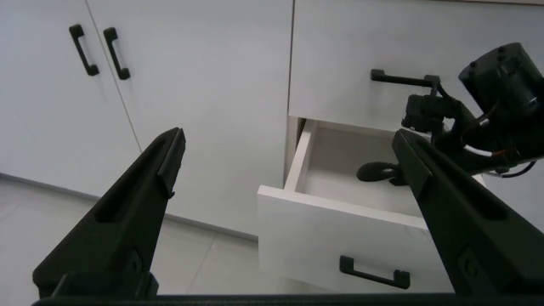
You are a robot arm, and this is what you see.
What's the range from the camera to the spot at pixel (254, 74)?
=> 51.0 centimetres
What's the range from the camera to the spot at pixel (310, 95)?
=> 51.0 centimetres
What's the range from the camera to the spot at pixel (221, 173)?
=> 69.4 centimetres
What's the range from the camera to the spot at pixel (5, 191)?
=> 105.1 centimetres
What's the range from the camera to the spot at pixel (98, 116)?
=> 68.2 centimetres
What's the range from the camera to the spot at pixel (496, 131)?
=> 29.9 centimetres
